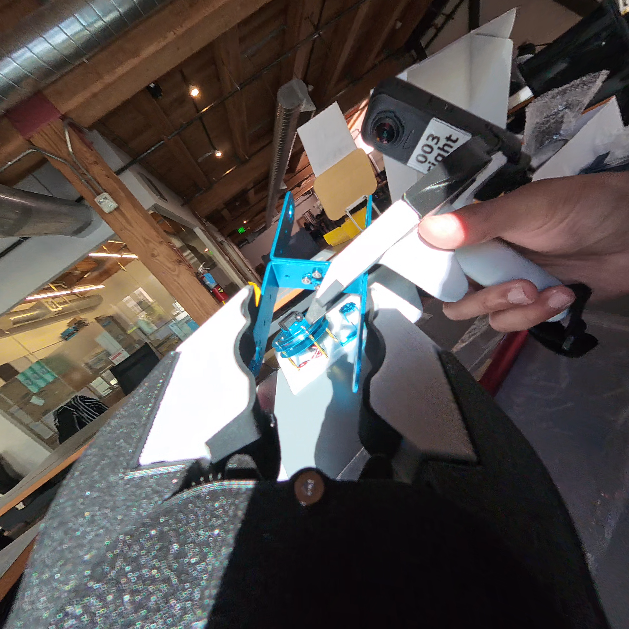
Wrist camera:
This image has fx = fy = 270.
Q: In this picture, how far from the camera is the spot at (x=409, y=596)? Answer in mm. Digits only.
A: 39
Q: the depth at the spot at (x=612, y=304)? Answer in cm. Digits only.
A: 25
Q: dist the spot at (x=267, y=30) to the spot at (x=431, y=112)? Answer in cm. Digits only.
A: 522
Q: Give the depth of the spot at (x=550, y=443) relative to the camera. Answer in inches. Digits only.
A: 8
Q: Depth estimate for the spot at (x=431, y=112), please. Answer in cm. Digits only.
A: 18
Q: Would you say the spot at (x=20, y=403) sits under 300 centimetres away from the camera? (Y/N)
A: N.
